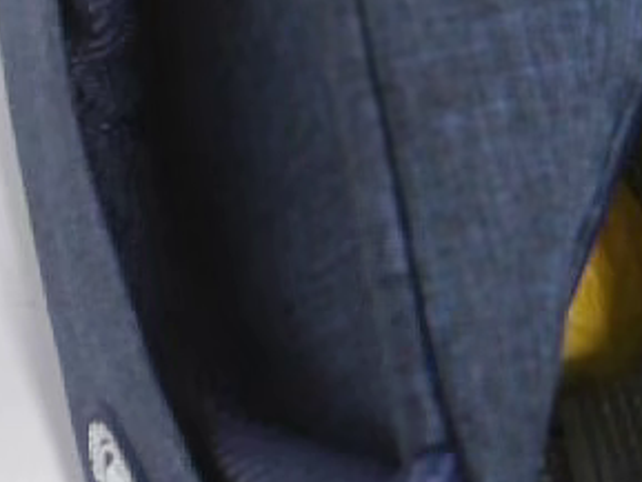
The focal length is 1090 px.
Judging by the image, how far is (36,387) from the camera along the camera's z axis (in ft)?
0.97

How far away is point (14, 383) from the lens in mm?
293

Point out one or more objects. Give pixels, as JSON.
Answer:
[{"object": "yellow pear", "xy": [616, 278]}]

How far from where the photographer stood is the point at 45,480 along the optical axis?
29.0 cm

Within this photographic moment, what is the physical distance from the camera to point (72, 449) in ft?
0.96
